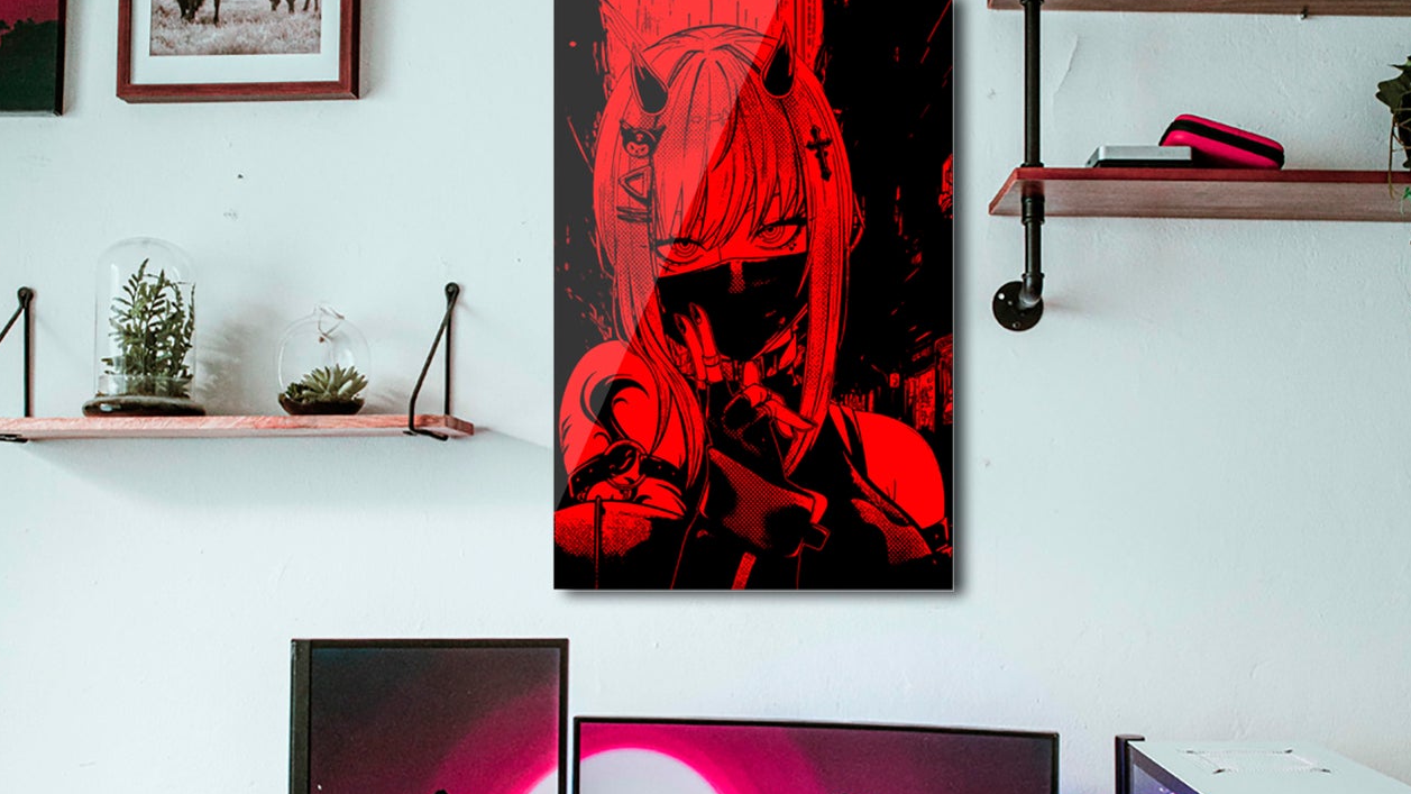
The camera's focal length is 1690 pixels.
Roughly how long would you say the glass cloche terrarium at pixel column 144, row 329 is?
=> roughly 0.7 ft
